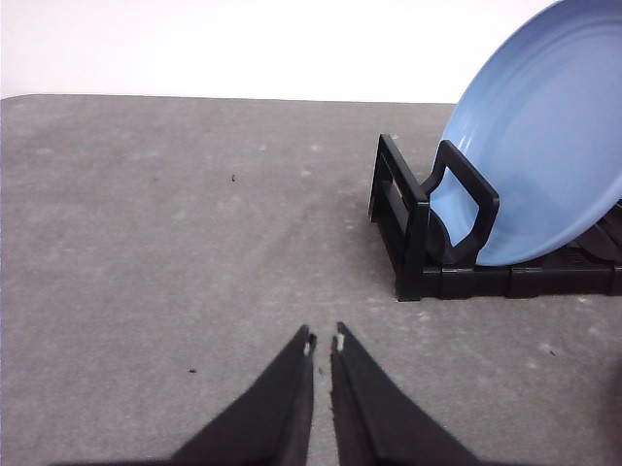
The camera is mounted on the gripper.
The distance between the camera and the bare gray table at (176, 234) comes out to 36.7 cm.
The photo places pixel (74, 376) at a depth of 24.5 cm.
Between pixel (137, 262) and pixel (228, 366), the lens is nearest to pixel (228, 366).
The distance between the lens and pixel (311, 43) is 65.5 cm.
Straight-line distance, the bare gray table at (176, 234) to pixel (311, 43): 41.6 cm.
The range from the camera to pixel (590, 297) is 32.6 cm.
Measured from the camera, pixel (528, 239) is 29.1 cm away.
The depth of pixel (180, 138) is 54.3 cm.
